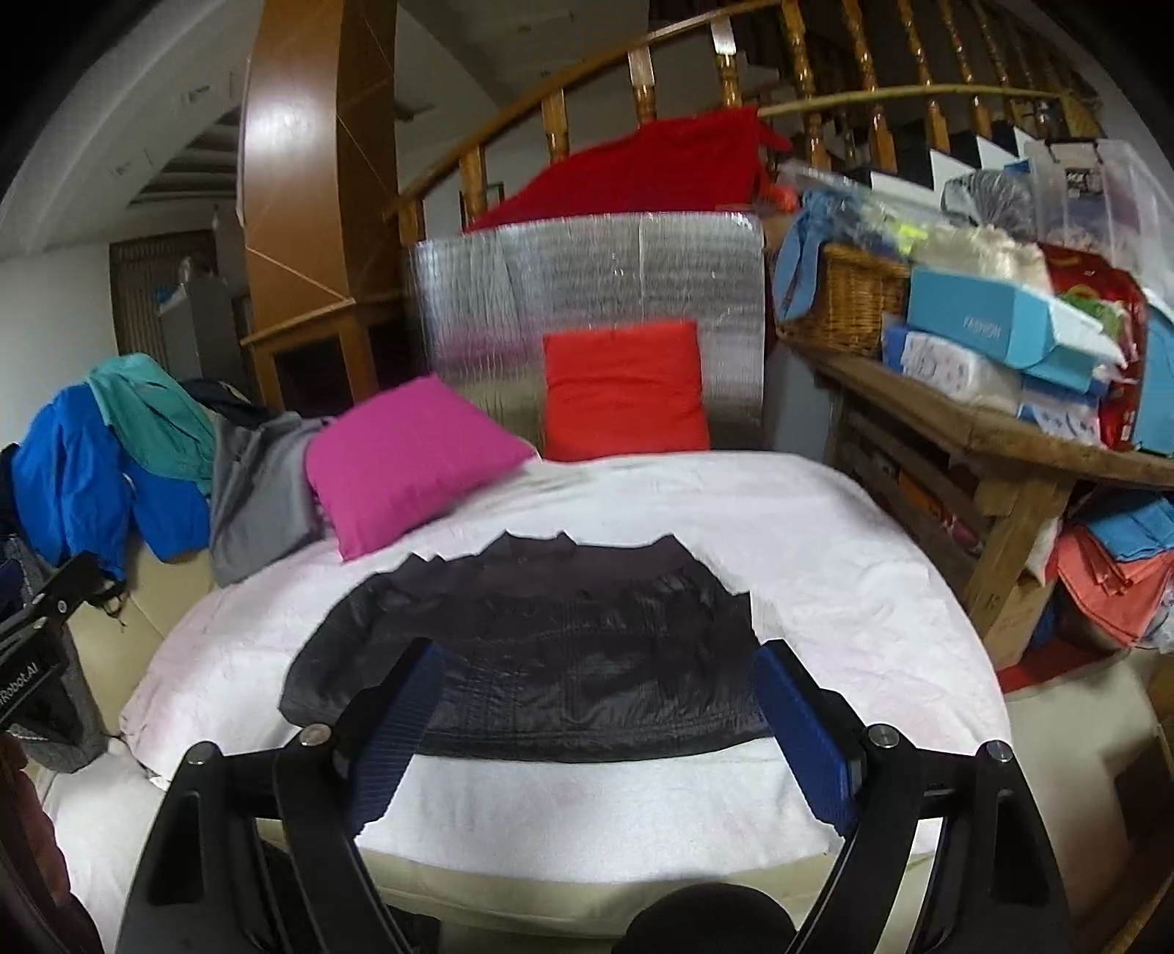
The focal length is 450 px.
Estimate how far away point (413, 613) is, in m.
0.489
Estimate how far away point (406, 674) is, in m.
0.096
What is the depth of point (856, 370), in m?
0.718
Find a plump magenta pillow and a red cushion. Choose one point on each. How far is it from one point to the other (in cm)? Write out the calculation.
Plump magenta pillow: pixel (413, 448), depth ≈ 77.0 cm
Red cushion: pixel (621, 389), depth ≈ 108.9 cm
Gap in the image plane ≈ 44.2 cm
Depth gap = 108.9 − 77.0 = 31.9 cm
Total distance = √(gap in the image plane² + depth gap²) = √(44.2² + 31.9²) = 54.5 cm
